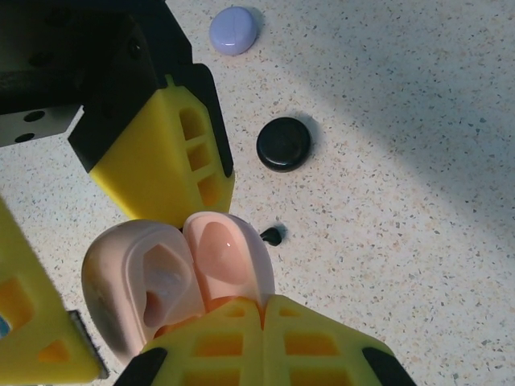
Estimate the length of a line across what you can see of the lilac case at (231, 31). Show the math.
True size ≈ 4.9 cm
Edge pixels: (209, 31), (257, 31)
Apparent size = 257 - 209 = 48 px
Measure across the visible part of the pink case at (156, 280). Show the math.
True size ≈ 4.9 cm
Edge pixels: (88, 308), (260, 238)
Apparent size = √((260 - 88)² + (308 - 238)²) = 186 px
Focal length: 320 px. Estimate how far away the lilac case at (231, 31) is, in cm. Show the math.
Distance = focal length · true size / apparent size = 320 · 4.9 / 48 = 32.7 cm
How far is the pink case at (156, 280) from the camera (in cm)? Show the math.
Distance = focal length · true size / apparent size = 320 · 4.9 / 186 = 8.4 cm
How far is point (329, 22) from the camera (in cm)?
30.0
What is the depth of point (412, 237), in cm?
24.5
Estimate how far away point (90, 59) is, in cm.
9.8
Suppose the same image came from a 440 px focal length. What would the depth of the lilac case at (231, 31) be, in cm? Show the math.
Distance = focal length · true size / apparent size = 440 · 4.9 / 48 = 44.9 cm
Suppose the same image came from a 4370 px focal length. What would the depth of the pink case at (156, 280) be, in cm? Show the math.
Distance = focal length · true size / apparent size = 4370 · 4.9 / 186 = 115.1 cm
